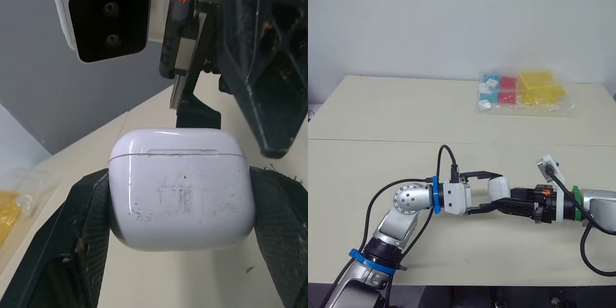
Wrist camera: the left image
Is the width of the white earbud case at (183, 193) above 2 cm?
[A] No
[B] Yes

B

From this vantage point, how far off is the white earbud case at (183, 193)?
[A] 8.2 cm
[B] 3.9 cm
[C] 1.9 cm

A

